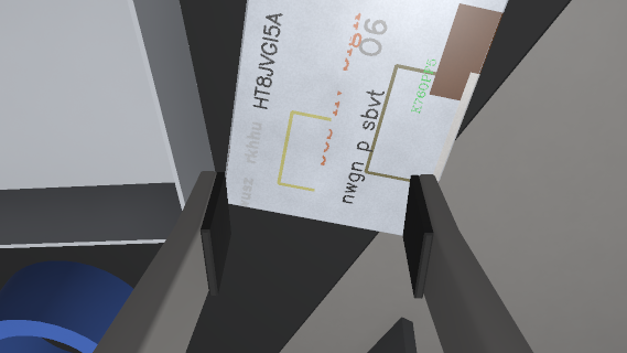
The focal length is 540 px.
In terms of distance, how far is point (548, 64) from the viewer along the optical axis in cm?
117.0

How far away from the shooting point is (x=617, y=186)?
1.329 m

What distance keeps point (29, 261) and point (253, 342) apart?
0.152m

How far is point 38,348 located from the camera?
0.371 meters

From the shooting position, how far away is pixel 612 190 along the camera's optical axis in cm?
133.5

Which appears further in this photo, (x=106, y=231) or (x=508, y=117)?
(x=508, y=117)

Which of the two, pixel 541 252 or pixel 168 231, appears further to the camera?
pixel 541 252

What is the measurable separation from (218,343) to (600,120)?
3.790ft

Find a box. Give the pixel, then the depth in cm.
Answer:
[355, 87], 21.6 cm

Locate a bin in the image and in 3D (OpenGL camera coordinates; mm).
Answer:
(79, 109), at (-119, 34, -276)

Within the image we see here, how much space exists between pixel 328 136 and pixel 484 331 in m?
0.137

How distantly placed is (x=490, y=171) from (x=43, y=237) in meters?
1.204

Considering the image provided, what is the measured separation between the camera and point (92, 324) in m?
0.309

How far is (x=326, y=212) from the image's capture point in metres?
0.250

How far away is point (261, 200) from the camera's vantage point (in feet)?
0.814

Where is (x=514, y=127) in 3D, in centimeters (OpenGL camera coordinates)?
(47.0, 11.5, -125.6)

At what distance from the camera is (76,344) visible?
12.03 inches

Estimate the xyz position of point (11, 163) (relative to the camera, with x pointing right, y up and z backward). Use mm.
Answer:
(-165, 7, -296)

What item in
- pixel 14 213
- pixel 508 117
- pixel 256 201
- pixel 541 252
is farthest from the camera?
pixel 541 252
